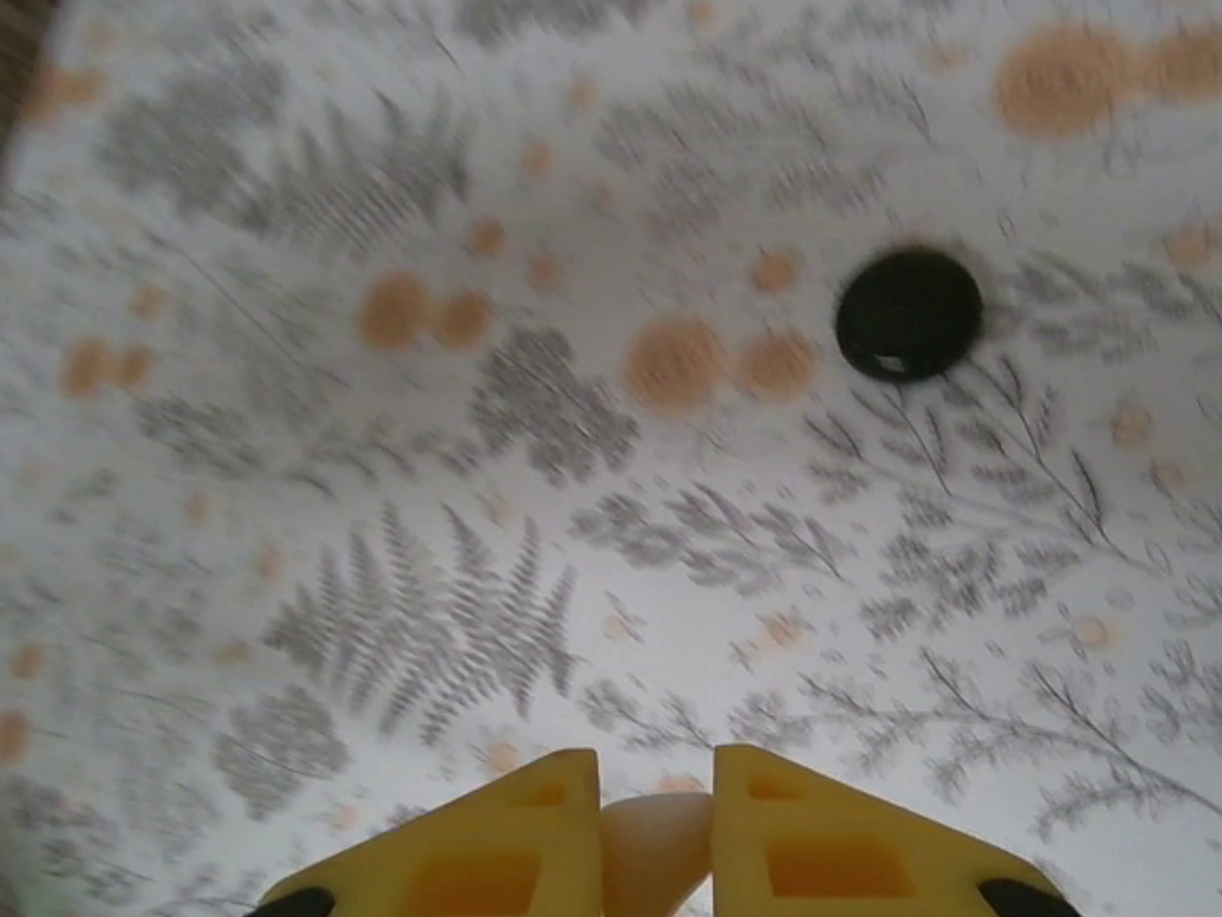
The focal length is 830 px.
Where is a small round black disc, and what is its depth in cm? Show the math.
Location: (906, 315)
Endpoints: (845, 358), (970, 274)
Size in the image = √((970 − 845)² + (358 − 274)²) = 151 px
True size ≈ 4.9 cm
Distance = focal length × true size ÷ size in the image = 830 × 4.9 ÷ 151 = 26.9 cm
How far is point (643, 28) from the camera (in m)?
0.371
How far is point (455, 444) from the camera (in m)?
0.360
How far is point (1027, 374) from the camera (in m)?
0.278
